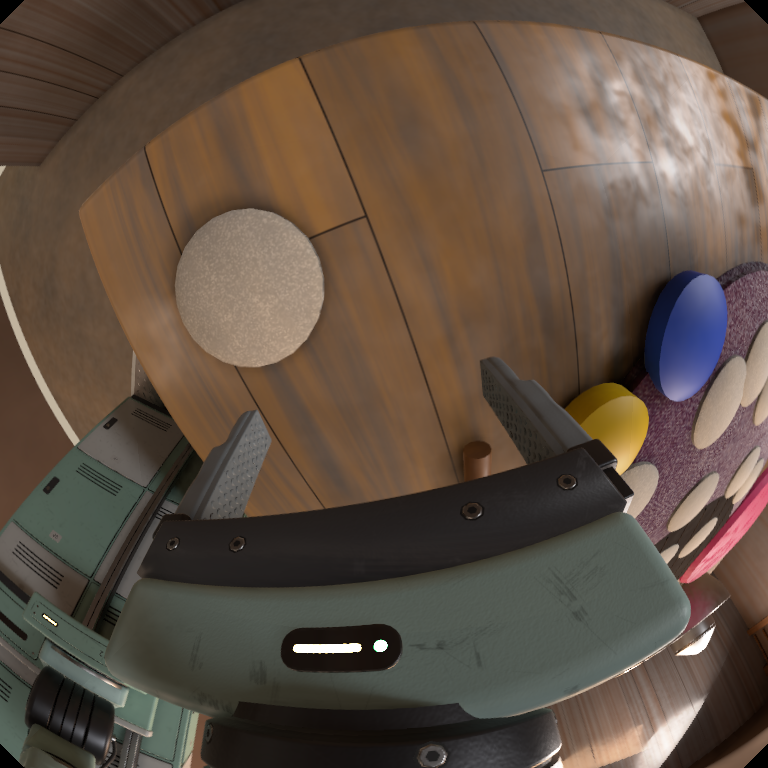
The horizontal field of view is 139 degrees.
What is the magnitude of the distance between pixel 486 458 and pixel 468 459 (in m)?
0.016

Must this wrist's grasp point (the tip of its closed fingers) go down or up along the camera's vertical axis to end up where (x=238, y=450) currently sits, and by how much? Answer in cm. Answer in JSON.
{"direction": "down", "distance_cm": 1.9}

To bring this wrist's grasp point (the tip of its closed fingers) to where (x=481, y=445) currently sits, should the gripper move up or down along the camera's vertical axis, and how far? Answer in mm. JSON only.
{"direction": "down", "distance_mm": 47}

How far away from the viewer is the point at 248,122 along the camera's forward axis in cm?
15.7

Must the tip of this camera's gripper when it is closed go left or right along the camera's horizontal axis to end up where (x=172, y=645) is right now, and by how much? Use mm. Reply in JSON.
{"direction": "left", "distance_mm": 32}

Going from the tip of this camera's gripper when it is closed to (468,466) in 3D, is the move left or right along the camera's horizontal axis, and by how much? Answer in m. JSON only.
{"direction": "right", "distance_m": 0.083}

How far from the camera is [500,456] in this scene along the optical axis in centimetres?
29.2

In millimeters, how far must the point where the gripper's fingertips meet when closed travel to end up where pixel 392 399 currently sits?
107

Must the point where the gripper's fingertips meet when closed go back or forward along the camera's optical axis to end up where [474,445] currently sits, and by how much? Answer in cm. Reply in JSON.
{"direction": "forward", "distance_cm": 12.4}

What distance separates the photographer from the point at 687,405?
0.264 meters

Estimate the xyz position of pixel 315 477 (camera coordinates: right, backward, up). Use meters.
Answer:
(-0.066, -0.292, -0.090)

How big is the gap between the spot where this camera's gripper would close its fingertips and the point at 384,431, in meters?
0.124

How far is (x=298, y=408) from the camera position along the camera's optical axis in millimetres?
258

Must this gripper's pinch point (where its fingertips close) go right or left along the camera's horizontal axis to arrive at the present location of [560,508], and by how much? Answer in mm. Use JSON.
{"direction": "right", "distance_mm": 40}

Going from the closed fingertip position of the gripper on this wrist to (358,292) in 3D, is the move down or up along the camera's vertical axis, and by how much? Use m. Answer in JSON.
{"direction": "up", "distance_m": 0.074}

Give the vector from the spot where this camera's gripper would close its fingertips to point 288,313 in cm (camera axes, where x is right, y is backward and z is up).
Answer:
(-6.0, -6.1, 5.9)

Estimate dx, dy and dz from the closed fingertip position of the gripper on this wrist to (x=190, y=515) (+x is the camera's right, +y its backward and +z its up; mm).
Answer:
(-57, 66, -35)

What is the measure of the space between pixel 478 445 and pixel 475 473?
0.026m

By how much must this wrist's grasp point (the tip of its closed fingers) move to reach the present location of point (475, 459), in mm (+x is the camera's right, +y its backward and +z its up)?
(86, -108, -56)
